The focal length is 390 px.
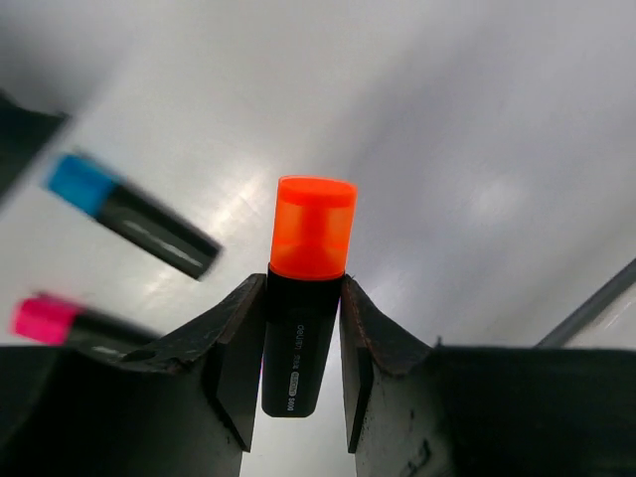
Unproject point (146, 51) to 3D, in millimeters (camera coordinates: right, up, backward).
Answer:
(-100, 112, -226)

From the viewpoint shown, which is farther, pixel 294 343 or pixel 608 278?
pixel 608 278

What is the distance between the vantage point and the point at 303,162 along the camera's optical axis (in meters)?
0.24

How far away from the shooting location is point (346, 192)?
0.13m

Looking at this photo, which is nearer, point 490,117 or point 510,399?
point 510,399

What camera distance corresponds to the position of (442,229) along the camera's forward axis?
25.0 cm

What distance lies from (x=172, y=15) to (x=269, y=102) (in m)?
0.07

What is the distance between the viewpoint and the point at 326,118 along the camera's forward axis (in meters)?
0.24

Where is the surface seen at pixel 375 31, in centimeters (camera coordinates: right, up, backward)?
(3.3, 12.4, -22.7)

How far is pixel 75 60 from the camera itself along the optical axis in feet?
0.74

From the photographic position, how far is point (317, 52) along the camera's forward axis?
0.750 feet

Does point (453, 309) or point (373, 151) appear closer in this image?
point (373, 151)

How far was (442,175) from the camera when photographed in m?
0.24

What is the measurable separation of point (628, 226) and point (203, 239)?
0.28 m

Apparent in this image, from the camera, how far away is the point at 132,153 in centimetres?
23.6

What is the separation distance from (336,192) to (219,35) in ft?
0.52

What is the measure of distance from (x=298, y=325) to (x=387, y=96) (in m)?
0.16
